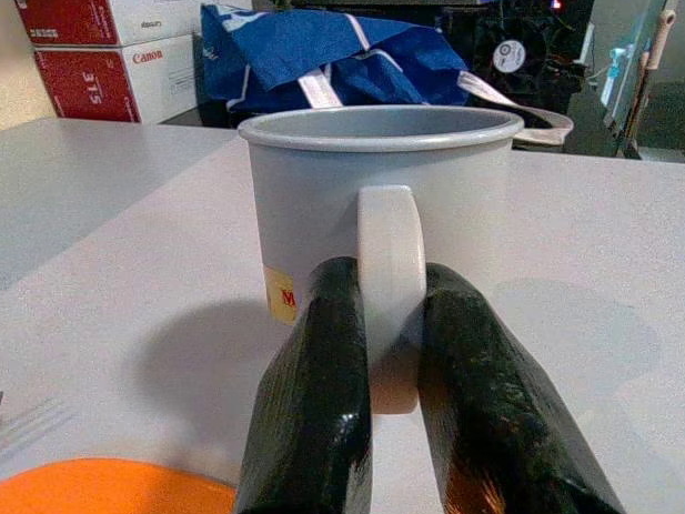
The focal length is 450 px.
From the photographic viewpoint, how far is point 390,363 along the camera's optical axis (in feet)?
0.268

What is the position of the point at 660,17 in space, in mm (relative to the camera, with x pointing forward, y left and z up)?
(745, -533, 403)

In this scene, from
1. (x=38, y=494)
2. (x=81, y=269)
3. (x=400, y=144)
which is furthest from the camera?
(x=81, y=269)

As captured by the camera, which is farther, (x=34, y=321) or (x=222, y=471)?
(x=34, y=321)

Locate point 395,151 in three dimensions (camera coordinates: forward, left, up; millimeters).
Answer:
(103, -12, 24)

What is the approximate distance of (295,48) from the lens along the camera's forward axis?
58.2 cm

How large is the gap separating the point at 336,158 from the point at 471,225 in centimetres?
4.3

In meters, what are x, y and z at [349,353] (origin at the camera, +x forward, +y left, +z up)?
(0.064, -0.001, -0.014)

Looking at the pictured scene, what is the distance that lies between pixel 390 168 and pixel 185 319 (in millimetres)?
198

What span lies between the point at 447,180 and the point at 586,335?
175 millimetres

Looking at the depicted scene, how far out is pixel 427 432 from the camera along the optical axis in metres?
0.079

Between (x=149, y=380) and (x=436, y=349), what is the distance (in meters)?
0.197

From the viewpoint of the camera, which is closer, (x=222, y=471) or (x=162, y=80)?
(x=222, y=471)

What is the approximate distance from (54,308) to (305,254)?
0.227 metres

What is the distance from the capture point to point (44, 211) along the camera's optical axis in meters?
0.397

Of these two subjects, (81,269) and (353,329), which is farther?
(81,269)

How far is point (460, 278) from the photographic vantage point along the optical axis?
0.287ft

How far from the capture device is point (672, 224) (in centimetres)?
33.3

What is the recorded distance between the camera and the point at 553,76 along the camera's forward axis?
0.727 meters

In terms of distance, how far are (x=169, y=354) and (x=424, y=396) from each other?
0.640 ft

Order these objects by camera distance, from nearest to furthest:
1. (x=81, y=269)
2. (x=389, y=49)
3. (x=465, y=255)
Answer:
(x=465, y=255) → (x=81, y=269) → (x=389, y=49)

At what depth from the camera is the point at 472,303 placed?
0.241ft

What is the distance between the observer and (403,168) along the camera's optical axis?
0.346 feet
